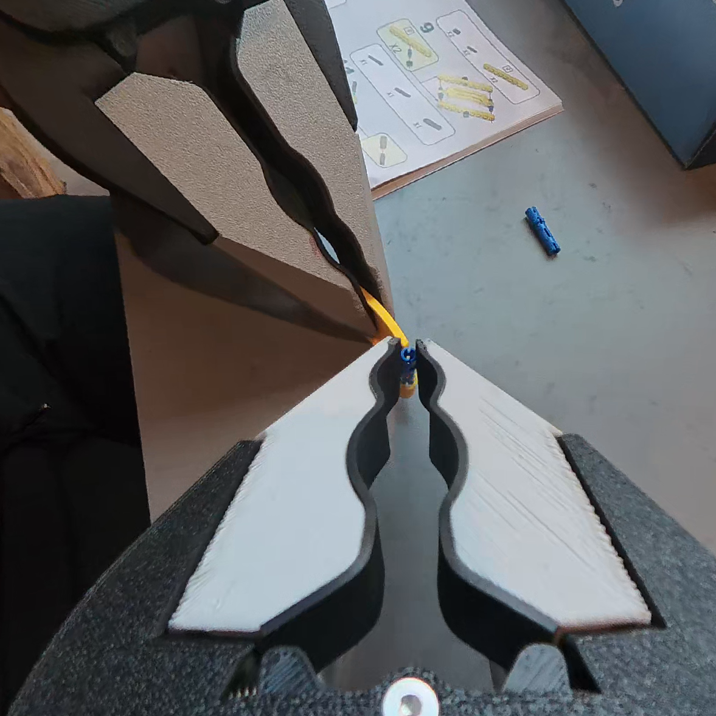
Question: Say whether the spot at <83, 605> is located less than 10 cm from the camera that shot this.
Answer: Yes

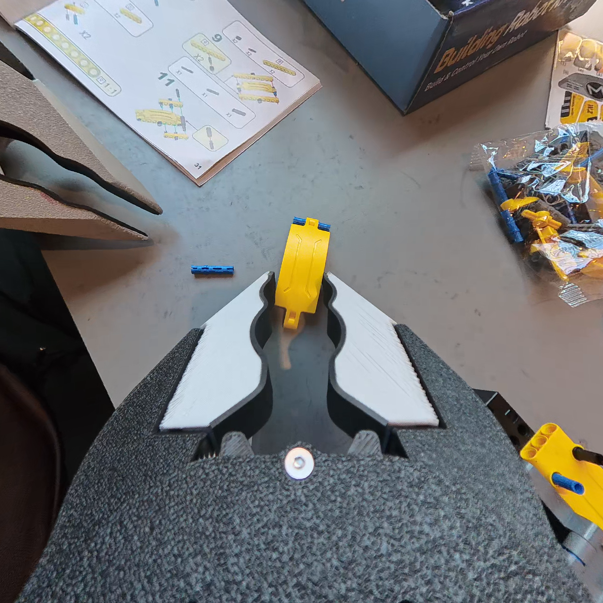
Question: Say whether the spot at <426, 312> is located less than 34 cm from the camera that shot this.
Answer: Yes

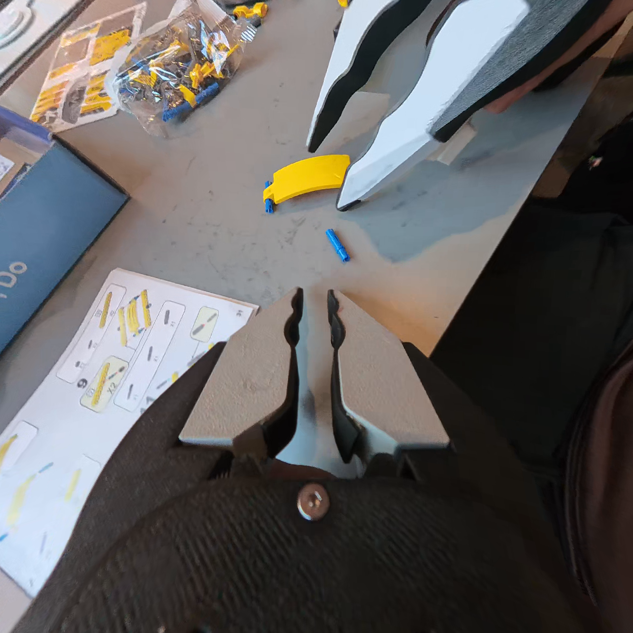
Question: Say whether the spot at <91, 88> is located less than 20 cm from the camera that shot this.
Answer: No

